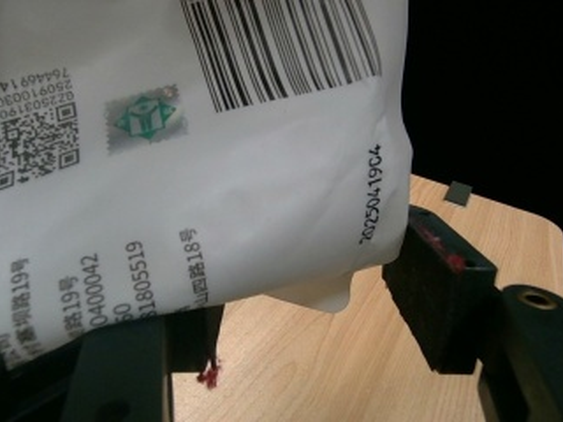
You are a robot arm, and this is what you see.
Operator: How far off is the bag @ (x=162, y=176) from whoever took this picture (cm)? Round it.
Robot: 6 centimetres
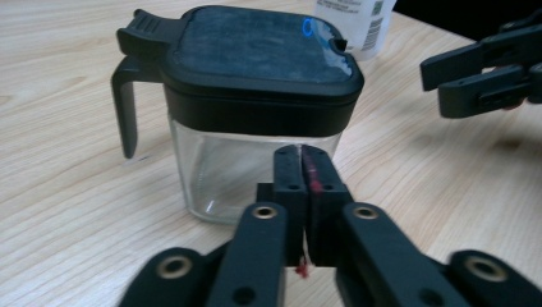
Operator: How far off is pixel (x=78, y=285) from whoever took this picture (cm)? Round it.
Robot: 12 centimetres
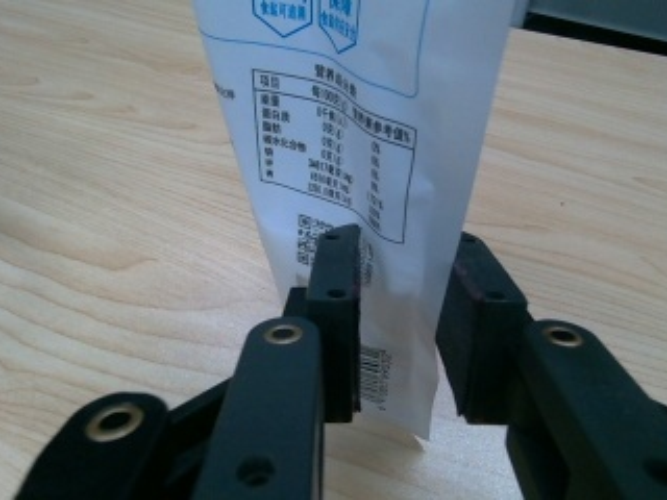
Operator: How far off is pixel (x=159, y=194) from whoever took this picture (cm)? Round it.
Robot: 24 centimetres
